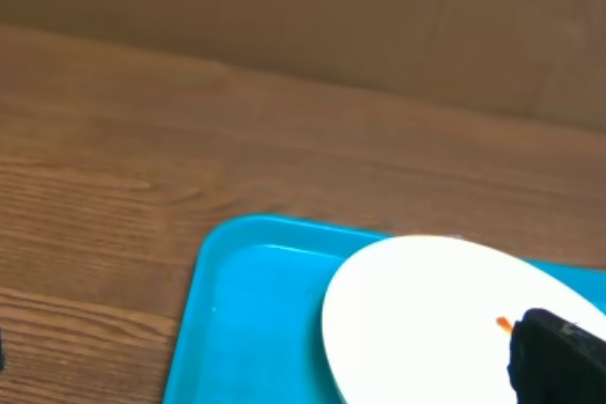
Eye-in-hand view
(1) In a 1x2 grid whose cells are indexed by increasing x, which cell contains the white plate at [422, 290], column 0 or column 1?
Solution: column 1
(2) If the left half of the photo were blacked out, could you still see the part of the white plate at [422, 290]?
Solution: yes
